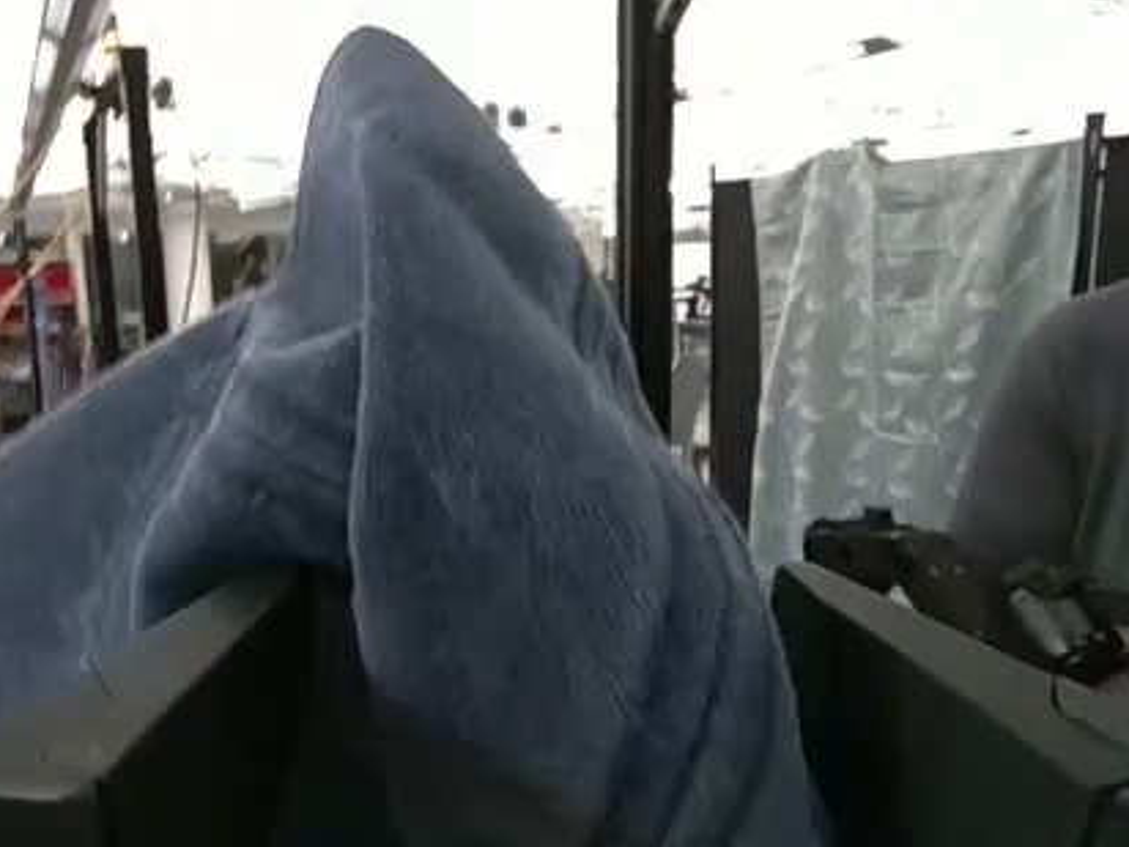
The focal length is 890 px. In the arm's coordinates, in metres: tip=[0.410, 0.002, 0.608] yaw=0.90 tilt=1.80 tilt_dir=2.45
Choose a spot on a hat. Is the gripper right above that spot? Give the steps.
Hat: pixel (475, 502)
Spot straight below the gripper: (562, 606)
Error right in the image: about -0.009 m
Error up in the image: about -0.019 m, after correcting for the viewing angle (in raw pixels, the point is above the landing spot)
Image right, in the arm's axes = (cos(yaw), sin(yaw)) = (cos(0.90), sin(0.90)) = (0.622, 0.783)
Image up, in the arm's axes = (-sin(yaw), cos(yaw)) = (-0.783, 0.622)
Move = error right * image right + error up * image up = -0.009 * (0.622, 0.783) + (-0.019) * (-0.783, 0.622) = (0.009, -0.019) m
New position = tip + move = (0.410, 0.002) + (0.009, -0.019) = (0.419, -0.017) m
Distance to move = sqrt(0.009^2 + (-0.019)^2) = 0.021 m
Lined up (within 0.02 m)? 0.021 >= 0.02, so no
